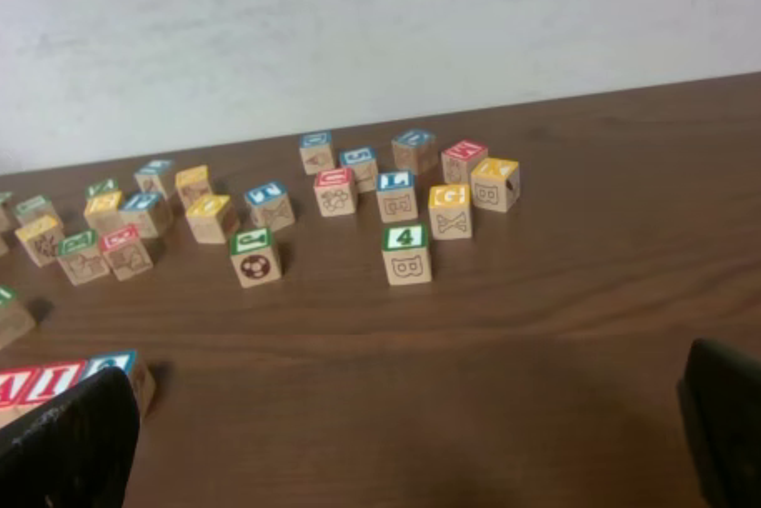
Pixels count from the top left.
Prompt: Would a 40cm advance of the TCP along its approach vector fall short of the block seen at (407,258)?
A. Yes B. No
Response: B

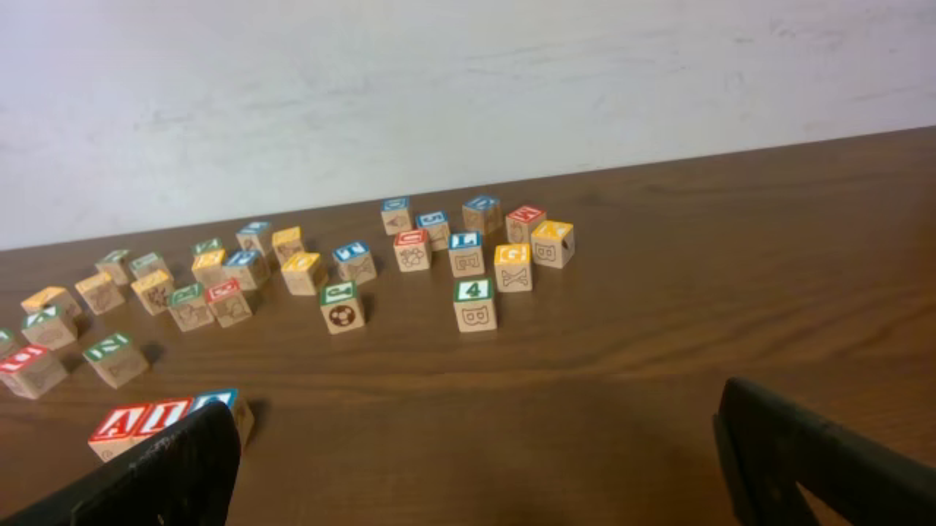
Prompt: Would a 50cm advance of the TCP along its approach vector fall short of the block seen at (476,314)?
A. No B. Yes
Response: A

